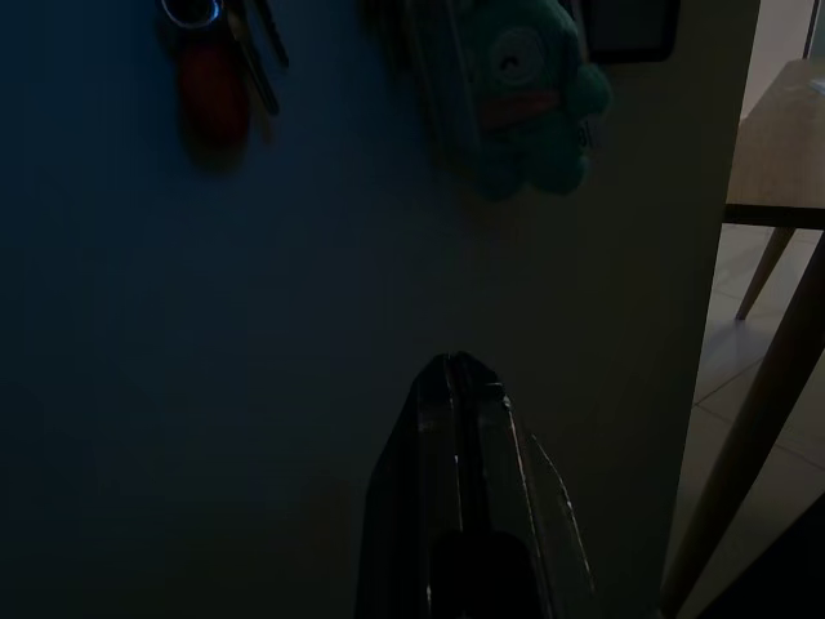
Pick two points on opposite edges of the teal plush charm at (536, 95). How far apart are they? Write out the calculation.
True size: about 6.2 cm
Opposite edges: (471, 100), (610, 90)
Size in the image = sqrt((610 - 471)^2 + (100 - 90)^2) = 139 px
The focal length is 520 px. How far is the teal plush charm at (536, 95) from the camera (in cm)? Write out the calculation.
Distance = focal length * true size / size in the image = 520 * 6.2 / 139 = 23.2 cm
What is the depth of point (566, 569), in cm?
6.6
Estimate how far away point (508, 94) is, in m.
0.241
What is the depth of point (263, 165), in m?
0.229
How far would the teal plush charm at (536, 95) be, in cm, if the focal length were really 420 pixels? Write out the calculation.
Distance = focal length * true size / size in the image = 420 * 6.2 / 139 = 18.7 cm
